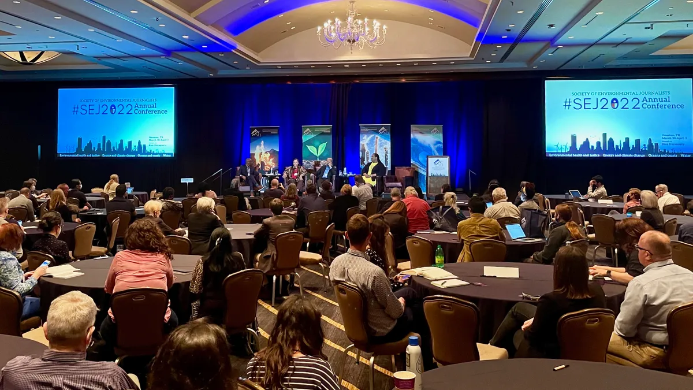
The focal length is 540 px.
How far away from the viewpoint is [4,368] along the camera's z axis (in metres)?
2.12

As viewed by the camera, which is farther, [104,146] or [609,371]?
[104,146]

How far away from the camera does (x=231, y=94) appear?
18.1 metres

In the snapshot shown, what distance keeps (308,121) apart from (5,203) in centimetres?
1196

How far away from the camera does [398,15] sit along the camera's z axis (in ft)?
47.5

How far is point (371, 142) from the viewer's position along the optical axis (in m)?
17.2

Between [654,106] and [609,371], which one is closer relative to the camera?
[609,371]

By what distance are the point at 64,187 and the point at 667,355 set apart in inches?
427

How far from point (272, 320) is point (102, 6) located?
6.76m

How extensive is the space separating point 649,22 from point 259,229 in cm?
879

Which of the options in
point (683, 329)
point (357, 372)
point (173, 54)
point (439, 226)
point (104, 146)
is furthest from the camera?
point (104, 146)

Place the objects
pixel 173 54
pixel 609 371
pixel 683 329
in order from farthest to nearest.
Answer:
1. pixel 173 54
2. pixel 683 329
3. pixel 609 371

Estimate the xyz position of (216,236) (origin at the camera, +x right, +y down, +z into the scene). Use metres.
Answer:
(-1.03, 0.33, 4.23)

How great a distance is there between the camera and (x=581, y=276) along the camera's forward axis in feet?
9.91

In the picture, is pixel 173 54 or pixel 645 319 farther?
pixel 173 54

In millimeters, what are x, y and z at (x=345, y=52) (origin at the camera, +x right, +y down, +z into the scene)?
(-25, -4033, 15211)

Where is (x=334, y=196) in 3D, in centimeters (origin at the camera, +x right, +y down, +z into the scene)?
(-26, 4, 1136)

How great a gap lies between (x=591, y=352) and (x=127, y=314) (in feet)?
9.29

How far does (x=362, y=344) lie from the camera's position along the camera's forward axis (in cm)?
372

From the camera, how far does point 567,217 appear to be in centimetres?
571

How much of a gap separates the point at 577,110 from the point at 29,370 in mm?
15727

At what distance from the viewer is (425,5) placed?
42.2 ft

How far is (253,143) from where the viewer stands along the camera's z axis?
1766cm
